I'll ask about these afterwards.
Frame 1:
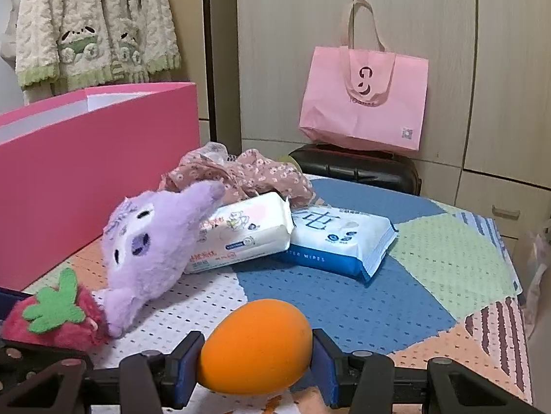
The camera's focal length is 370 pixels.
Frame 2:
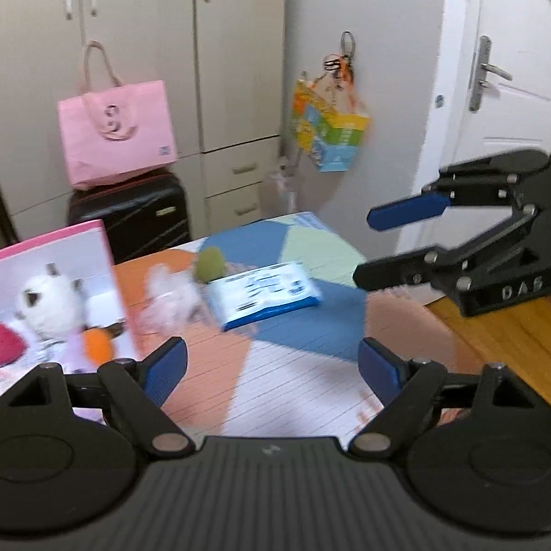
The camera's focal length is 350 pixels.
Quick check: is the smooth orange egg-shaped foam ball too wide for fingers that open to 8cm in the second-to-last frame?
No

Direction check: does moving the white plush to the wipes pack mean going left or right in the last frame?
right

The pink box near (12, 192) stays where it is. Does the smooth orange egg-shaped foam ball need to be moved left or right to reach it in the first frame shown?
left

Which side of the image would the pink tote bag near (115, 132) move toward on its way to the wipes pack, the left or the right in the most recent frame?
right

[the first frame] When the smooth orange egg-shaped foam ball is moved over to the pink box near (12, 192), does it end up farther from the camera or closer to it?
farther

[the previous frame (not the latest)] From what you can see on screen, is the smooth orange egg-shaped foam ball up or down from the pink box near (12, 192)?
down

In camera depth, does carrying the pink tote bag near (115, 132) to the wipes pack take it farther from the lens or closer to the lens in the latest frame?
closer

